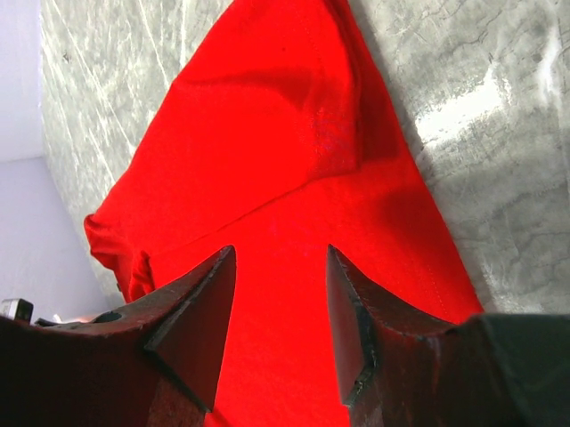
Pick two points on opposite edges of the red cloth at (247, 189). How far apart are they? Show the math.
Physical span ≈ 22.5 cm
Edge pixels: (189, 61), (337, 389)
Apparent span = √((337 - 189)² + (389 - 61)²) = 360 px
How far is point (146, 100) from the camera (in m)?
0.303
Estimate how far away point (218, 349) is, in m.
0.118
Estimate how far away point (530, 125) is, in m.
0.107
